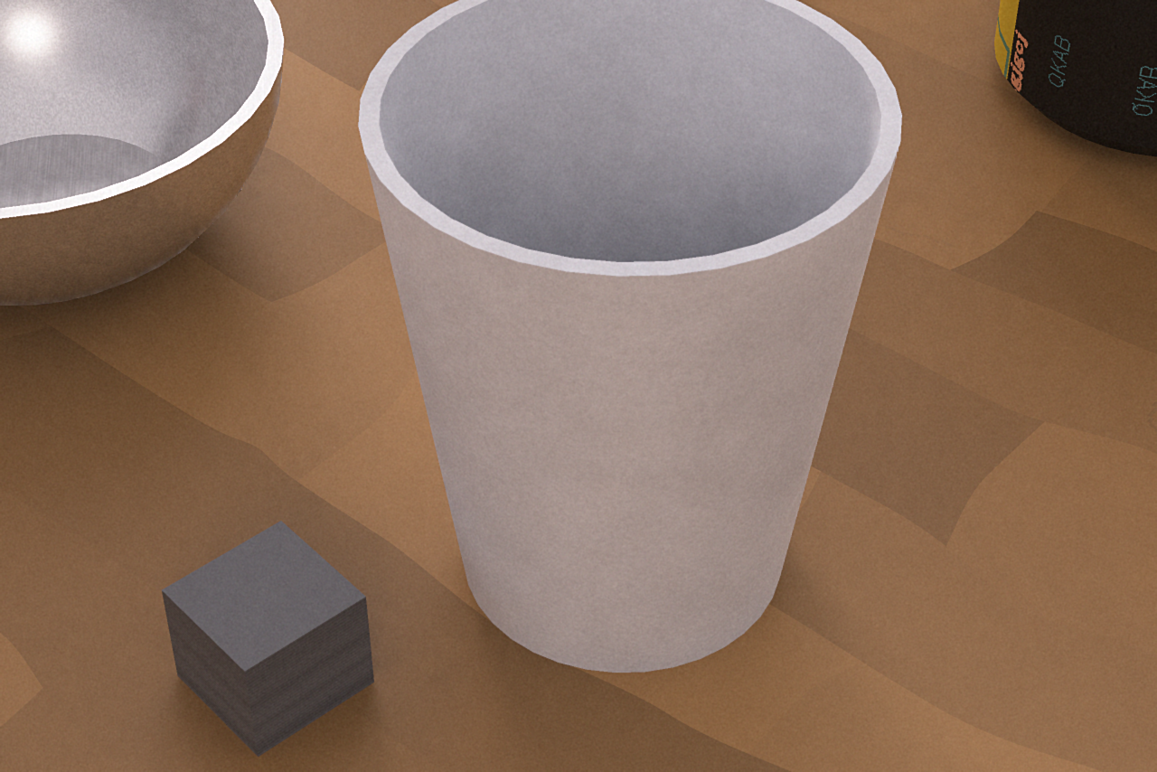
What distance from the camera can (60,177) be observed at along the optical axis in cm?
45.9

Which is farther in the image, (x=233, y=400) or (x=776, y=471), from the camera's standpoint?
(x=233, y=400)

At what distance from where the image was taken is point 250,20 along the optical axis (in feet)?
1.460

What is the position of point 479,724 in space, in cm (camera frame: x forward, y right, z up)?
(35.3, -1.6, -5.5)

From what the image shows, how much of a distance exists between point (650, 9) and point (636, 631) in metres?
0.100

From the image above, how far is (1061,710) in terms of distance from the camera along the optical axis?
0.355 m

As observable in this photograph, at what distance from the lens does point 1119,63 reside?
0.453 metres

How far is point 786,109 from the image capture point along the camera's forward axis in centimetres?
34.8

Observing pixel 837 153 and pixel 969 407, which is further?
pixel 969 407

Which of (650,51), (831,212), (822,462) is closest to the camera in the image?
(831,212)

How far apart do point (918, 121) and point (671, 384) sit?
0.633 ft

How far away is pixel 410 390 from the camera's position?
1.359 feet

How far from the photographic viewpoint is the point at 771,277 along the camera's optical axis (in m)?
0.297

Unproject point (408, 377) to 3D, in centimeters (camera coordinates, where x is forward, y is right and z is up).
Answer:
(41.7, -3.3, 0.2)

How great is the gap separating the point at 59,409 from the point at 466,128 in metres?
0.110

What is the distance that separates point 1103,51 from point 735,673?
0.559 ft

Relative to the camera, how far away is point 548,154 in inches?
14.27
